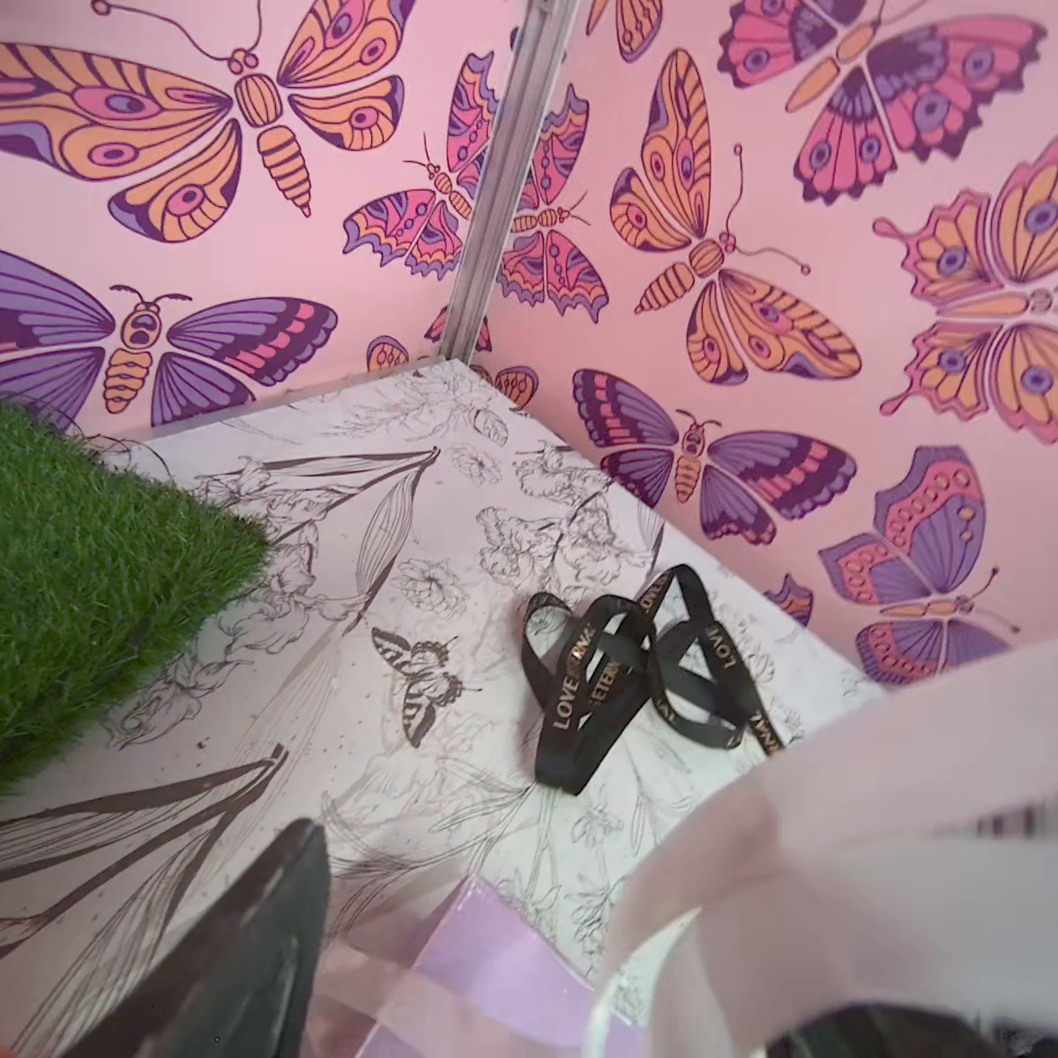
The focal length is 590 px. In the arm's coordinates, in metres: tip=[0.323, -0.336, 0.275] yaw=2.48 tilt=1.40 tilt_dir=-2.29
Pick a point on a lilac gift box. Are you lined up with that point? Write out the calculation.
Lilac gift box: at (487, 957)
Going straight down, the gripper lands: below the image
Offset right in the image ≈ 0.041 m
Offset up in the image ≈ 0.048 m
Image right, in the arm's axes = (cos(yaw), sin(yaw)) = (cos(2.48), sin(2.48)) = (-0.789, 0.614)
Image up, in the arm's axes = (-sin(yaw), cos(yaw)) = (-0.614, -0.789)
Move = offset right * image right + offset up * image up = 0.041 * (-0.789, 0.614) + 0.048 * (-0.614, -0.789) = (-0.062, -0.013) m
New position = tip + move = (0.323, -0.336) + (-0.062, -0.013) = (0.261, -0.349) m
Length of the move = sqrt((-0.062)^2 + (-0.013)^2) = 0.063 m
Lined up (within 0.02 m)? 0.063 >= 0.02, so no
